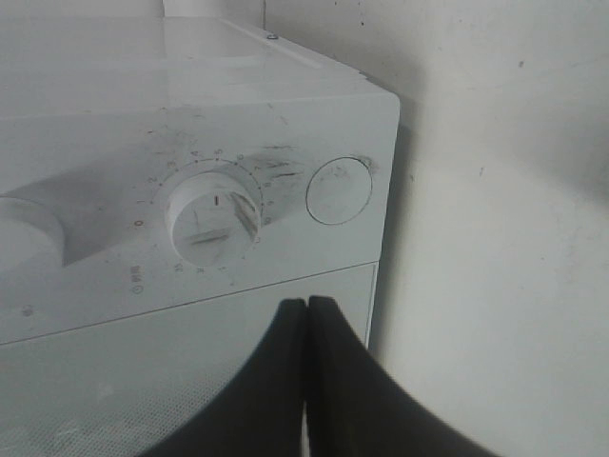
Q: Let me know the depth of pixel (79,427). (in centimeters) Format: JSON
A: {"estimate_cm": 22}
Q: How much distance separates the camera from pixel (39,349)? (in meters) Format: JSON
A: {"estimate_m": 0.20}
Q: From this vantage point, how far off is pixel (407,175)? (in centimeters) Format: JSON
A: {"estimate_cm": 25}
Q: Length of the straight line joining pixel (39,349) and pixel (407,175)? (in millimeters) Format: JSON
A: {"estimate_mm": 189}
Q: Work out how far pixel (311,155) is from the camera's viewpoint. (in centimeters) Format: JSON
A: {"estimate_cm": 21}
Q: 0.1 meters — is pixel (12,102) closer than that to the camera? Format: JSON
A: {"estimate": false}
